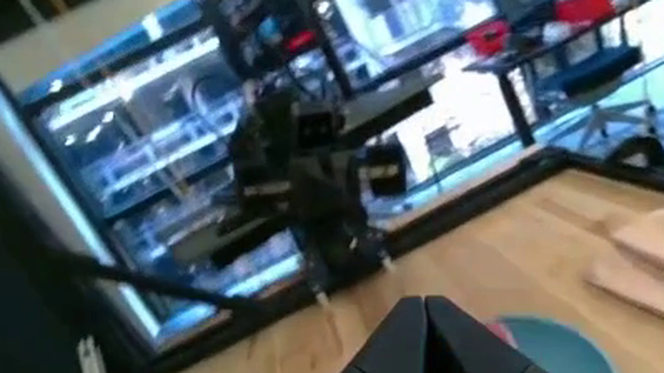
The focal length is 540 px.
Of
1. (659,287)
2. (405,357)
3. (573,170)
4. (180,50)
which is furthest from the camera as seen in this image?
(180,50)

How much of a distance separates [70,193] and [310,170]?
311.0cm

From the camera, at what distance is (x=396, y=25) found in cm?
354.8

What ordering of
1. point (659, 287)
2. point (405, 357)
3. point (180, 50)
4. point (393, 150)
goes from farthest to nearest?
point (180, 50)
point (393, 150)
point (659, 287)
point (405, 357)

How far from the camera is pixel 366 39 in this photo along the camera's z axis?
3.56 m

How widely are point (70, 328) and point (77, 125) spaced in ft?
9.31

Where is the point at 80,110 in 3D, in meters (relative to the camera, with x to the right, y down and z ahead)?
(-1.448, -0.432, 3.288)

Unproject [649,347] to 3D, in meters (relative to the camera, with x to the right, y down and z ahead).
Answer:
(0.246, 0.124, 0.391)

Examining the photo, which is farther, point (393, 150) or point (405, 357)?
point (393, 150)

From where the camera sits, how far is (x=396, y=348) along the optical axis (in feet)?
0.25

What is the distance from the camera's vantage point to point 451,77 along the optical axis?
3.40m

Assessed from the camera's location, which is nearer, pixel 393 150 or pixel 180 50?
pixel 393 150

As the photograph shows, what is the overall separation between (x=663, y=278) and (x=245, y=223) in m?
0.84

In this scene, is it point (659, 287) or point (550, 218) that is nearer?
point (659, 287)

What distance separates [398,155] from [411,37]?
311.6cm

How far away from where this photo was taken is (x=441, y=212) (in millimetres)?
840

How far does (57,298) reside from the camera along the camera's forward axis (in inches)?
28.97

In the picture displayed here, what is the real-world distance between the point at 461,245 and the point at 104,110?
302.3 centimetres

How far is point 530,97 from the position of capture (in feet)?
10.50

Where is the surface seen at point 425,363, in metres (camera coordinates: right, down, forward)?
(0.014, 0.026, 0.076)

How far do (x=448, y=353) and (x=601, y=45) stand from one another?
344.4 cm

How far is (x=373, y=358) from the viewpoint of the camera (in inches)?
2.93

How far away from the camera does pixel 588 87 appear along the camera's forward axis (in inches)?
118.82
